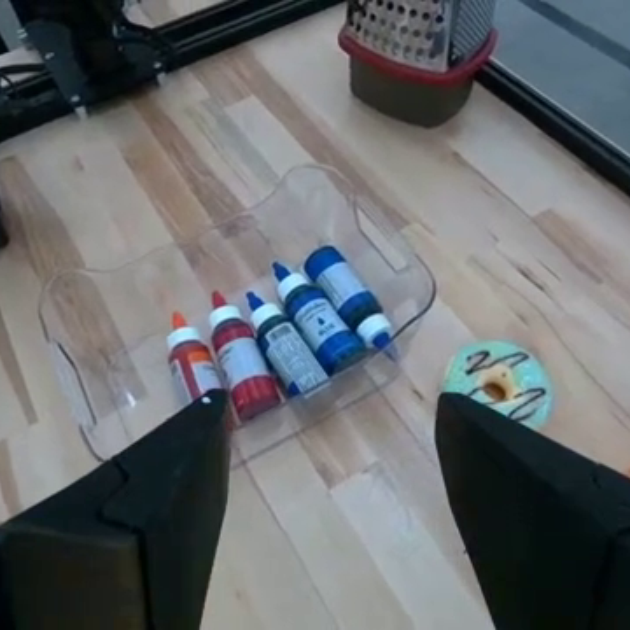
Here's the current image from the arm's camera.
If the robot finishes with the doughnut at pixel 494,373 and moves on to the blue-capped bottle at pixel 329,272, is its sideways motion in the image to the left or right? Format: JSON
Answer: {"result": "left"}
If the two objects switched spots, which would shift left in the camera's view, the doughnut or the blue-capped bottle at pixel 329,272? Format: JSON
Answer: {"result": "the doughnut"}
